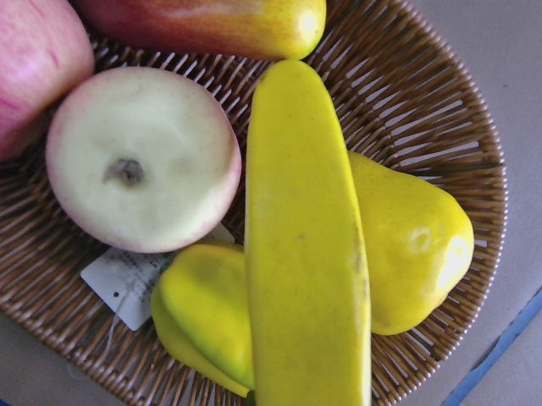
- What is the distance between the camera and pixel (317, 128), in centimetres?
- Approximately 12.0 cm
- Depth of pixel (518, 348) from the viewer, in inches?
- Approximately 11.0 in
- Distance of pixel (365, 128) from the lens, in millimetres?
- Approximately 240 mm
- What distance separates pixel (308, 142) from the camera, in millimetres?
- Approximately 117 mm
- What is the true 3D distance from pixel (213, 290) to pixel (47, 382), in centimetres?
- Approximately 17.1 cm
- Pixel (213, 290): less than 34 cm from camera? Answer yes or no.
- Yes
